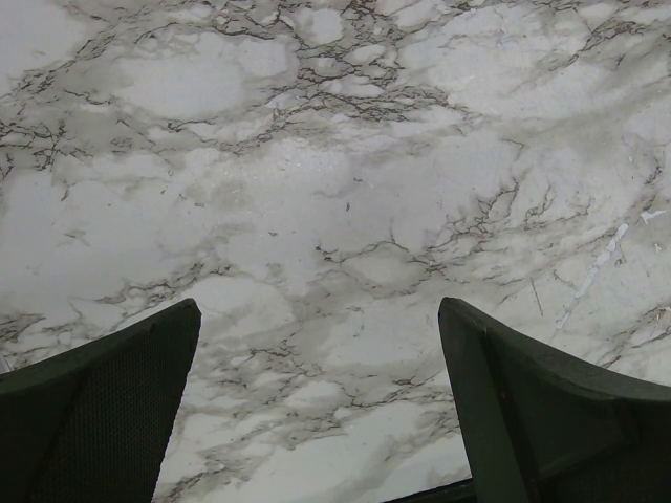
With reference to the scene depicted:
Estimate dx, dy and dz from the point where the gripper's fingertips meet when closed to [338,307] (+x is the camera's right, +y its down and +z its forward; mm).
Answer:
(6, 18, 152)

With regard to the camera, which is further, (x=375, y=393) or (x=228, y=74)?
(x=375, y=393)

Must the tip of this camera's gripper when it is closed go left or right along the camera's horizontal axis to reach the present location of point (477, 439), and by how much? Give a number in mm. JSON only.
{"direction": "right", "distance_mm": 45}

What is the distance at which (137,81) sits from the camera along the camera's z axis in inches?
10.44

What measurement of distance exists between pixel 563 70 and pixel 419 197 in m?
0.127

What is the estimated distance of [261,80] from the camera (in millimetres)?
268

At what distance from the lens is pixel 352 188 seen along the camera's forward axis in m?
0.284

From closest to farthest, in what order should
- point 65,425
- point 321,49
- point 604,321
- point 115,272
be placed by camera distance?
point 65,425
point 321,49
point 115,272
point 604,321

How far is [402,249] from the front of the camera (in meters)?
0.294

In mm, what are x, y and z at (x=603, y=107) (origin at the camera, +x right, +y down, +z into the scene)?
(181, -103, 279)

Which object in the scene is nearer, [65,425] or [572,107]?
[65,425]

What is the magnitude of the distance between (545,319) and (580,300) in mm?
29

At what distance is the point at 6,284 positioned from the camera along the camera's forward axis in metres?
0.289

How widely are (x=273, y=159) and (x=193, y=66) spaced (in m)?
0.078

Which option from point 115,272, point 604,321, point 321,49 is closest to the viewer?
point 321,49

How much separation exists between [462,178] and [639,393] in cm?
23.6

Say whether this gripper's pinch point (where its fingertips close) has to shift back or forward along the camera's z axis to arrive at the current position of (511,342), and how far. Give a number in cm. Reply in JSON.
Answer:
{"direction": "back", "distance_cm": 4.9}

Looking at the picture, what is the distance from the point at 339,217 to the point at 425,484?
231 millimetres

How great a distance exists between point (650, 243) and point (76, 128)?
16.23 inches

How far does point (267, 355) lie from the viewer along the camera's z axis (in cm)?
30.7

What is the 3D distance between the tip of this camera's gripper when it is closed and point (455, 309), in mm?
48

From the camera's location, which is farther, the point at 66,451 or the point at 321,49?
the point at 321,49

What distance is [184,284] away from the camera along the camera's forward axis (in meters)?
0.294

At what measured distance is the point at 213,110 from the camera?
0.271 metres

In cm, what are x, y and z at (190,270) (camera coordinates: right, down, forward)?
(-10.6, 1.0, 29.2)

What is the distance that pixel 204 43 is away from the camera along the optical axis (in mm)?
262

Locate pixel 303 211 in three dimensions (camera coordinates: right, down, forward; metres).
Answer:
(-0.025, -0.032, 0.286)
